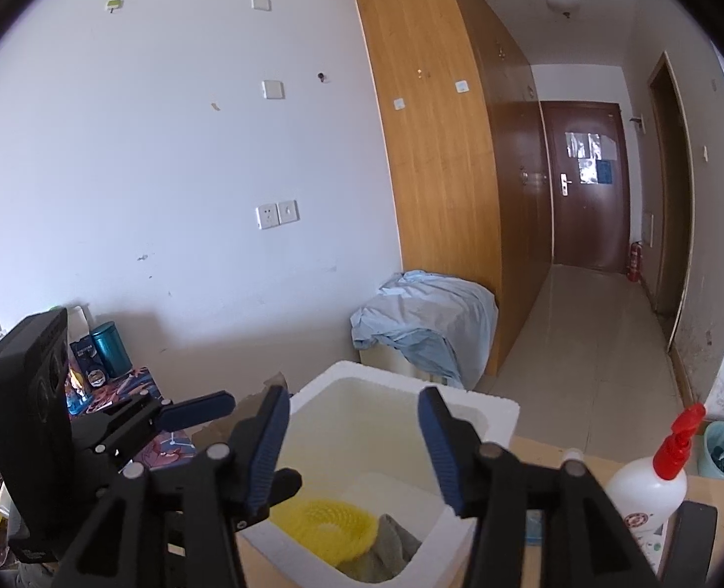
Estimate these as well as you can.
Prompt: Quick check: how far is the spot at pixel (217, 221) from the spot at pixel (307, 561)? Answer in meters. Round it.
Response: 1.01 m.

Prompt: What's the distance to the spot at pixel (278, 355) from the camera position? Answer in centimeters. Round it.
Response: 117 cm.

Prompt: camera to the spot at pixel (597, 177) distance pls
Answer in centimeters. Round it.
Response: 252 cm.

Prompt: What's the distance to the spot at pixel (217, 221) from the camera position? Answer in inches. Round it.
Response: 36 in.

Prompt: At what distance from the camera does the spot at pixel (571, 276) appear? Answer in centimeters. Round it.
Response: 284 cm.

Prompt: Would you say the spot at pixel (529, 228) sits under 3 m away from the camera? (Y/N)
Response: Y.

